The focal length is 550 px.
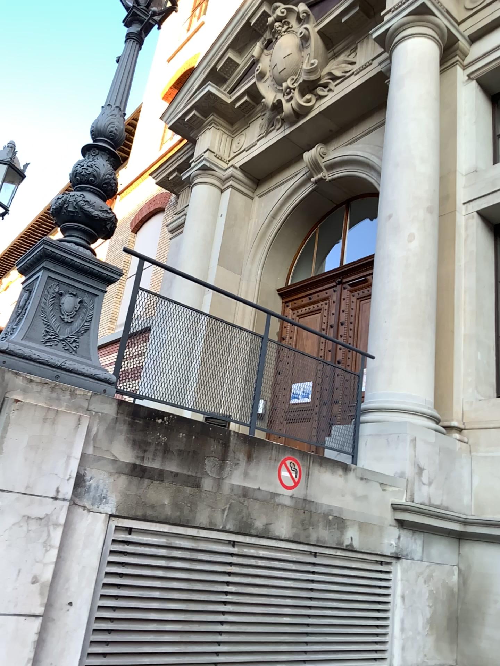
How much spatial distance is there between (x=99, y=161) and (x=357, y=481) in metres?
2.67

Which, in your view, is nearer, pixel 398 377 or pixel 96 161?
pixel 96 161

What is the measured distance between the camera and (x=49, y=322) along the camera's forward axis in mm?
2879

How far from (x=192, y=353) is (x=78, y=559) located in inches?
58.0

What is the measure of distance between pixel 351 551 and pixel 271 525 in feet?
2.49

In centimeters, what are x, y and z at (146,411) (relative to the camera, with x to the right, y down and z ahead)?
(-54, 44, 288)

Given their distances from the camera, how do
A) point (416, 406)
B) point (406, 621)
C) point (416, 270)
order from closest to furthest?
point (406, 621) < point (416, 406) < point (416, 270)

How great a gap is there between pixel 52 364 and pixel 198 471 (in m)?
0.97

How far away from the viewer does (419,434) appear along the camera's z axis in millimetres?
4375

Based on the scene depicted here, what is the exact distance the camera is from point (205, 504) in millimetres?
3027

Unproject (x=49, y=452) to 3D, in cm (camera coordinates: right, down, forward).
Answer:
(-88, 56, 243)

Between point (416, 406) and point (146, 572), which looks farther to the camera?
point (416, 406)

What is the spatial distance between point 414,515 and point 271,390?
142 cm

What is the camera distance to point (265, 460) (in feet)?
10.9

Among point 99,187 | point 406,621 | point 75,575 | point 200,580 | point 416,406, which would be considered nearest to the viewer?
point 75,575

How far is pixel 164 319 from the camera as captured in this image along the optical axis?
139 inches

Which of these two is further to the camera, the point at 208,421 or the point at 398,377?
the point at 398,377

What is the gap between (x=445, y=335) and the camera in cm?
494

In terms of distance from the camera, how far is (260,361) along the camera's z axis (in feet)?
13.1

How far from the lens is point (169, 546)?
9.42 ft

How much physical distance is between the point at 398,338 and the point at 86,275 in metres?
2.90

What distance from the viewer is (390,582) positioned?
3.87 meters

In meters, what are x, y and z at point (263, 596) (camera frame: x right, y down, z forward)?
(0.08, 1.56, 3.19)
